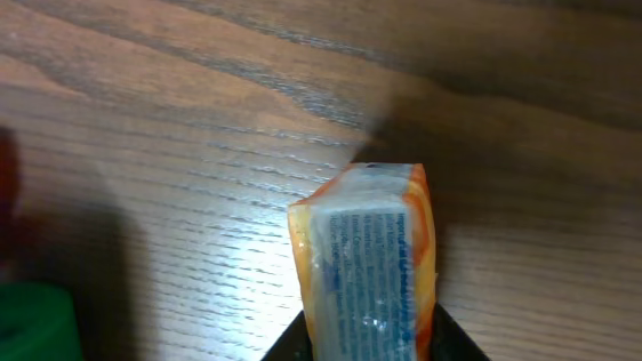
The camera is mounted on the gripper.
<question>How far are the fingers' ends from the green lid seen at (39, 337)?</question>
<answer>3.9 inches</answer>
